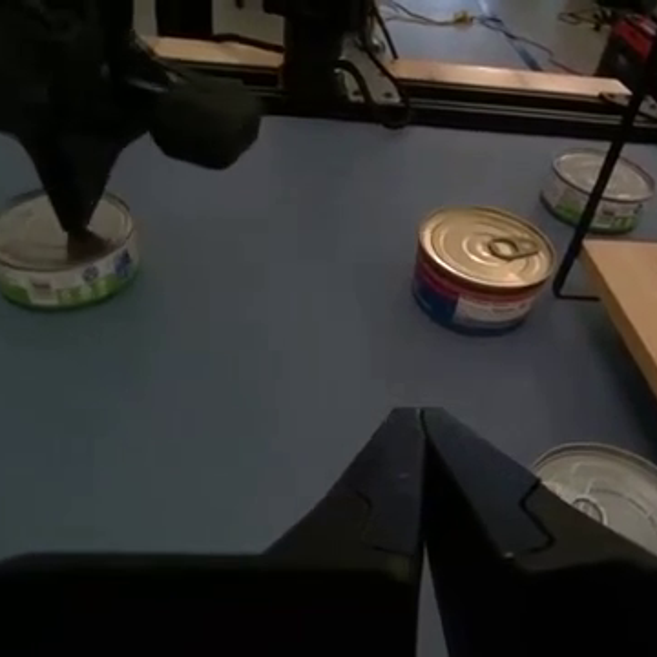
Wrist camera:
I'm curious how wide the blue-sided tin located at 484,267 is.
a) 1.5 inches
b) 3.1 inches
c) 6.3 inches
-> b
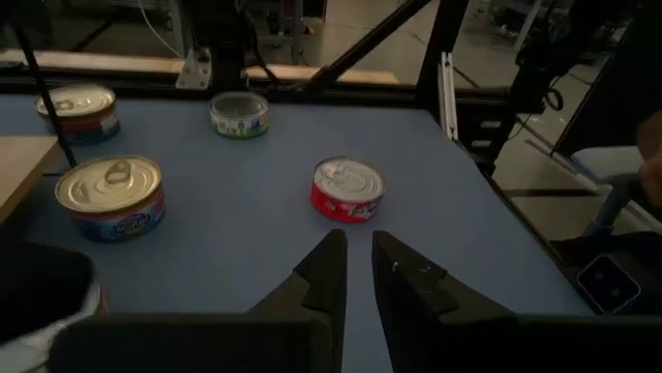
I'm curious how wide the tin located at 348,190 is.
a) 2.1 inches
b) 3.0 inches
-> b
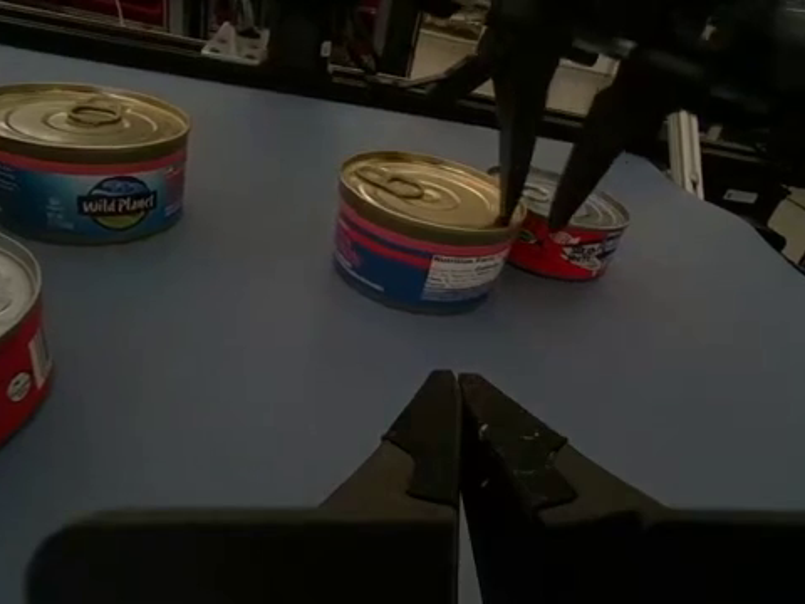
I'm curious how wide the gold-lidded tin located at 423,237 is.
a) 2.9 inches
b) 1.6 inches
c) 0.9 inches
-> a
